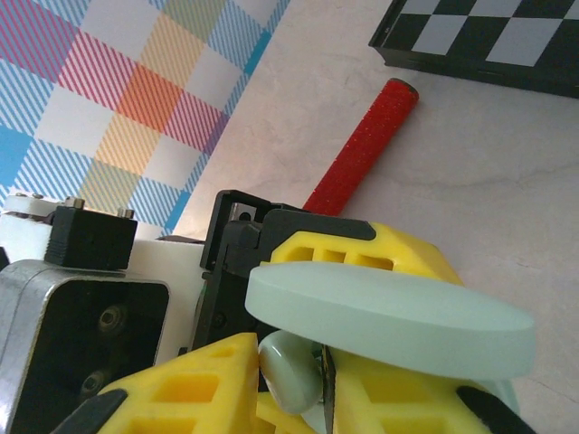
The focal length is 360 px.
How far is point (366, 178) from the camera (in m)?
0.409
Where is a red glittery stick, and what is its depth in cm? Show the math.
Position in the image: (396, 99)
Endpoints: (348, 141), (375, 159)
Apparent span = √((375 − 348)² + (159 − 141)²) = 32 px
Actual span ≈ 3.6 cm
Distance = focal length × actual span ÷ apparent span = 360 × 3.6 ÷ 32 = 40.5 cm
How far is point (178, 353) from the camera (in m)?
0.138
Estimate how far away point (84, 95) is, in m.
0.548
